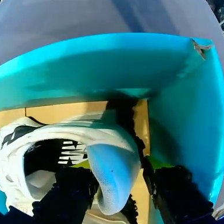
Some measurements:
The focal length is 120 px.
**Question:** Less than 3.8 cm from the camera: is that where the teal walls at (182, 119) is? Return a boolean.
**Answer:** False

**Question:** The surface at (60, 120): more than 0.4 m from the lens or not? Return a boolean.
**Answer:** False

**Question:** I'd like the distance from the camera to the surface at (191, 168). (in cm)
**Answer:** 6.1 cm

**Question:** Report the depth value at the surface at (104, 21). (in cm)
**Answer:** 18.3 cm

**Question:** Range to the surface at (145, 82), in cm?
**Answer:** 8.7 cm

